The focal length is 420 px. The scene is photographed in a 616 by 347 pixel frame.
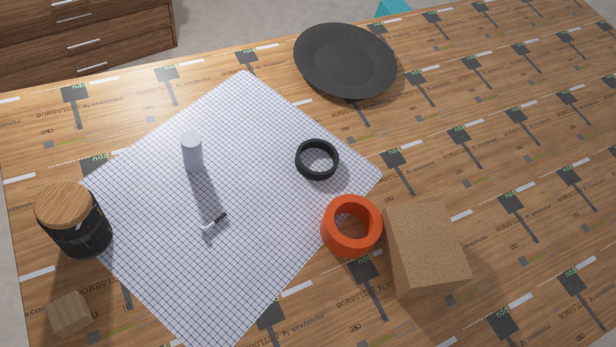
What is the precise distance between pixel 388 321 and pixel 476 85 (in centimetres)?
68.4

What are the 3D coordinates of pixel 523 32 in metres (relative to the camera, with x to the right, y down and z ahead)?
(0.653, -0.428, 1.261)

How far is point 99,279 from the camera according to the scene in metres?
0.694

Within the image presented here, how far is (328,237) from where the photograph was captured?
762 mm

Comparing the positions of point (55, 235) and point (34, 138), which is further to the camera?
point (34, 138)

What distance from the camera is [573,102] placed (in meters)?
1.128

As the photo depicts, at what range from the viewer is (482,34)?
4.007 ft

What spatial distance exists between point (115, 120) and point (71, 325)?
415 mm

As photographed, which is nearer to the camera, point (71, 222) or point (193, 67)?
point (71, 222)

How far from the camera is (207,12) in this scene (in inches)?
96.95

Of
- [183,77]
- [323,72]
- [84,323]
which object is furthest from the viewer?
[323,72]

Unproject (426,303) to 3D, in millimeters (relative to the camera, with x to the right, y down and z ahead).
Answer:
(218, 239, 764)

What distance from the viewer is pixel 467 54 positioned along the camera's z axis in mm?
1162

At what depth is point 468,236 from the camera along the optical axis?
85.3 centimetres

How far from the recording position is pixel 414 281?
2.318 ft

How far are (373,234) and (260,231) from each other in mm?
212

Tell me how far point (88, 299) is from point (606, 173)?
3.775ft
